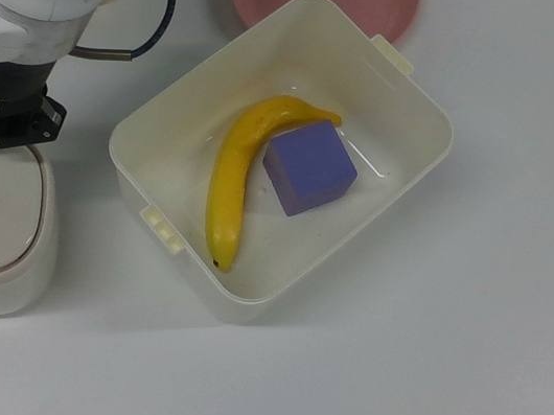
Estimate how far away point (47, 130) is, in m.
0.668
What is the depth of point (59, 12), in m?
0.534
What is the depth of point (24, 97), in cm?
62.2
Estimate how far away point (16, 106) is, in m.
0.656
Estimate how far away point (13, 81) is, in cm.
59.8
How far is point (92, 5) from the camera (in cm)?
55.0
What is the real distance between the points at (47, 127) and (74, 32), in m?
0.125
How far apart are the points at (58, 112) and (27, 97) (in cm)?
5.8
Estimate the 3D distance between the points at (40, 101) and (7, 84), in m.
0.055
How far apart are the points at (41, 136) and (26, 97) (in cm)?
5.8
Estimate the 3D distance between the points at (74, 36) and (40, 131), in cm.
12.3
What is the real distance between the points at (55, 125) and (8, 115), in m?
0.034
